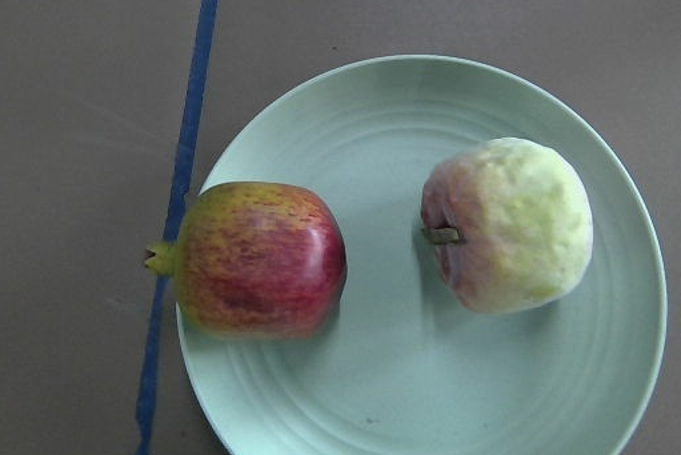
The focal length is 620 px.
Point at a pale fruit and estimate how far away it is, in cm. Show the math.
Location: (515, 224)
Edge pixels: (477, 148), (542, 304)
Apparent span = sqrt((542 - 477)^2 + (304 - 148)^2) = 169 px
Physical span: about 7.1 cm
Depth = focal length * physical span / apparent span = 620 * 7.1 / 169 = 26.0 cm
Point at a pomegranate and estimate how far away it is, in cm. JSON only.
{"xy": [261, 259], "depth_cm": 25.1}
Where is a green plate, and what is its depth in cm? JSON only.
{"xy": [457, 431], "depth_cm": 29.5}
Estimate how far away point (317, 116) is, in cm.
32.6
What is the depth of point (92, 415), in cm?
31.3
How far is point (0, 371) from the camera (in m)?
0.321
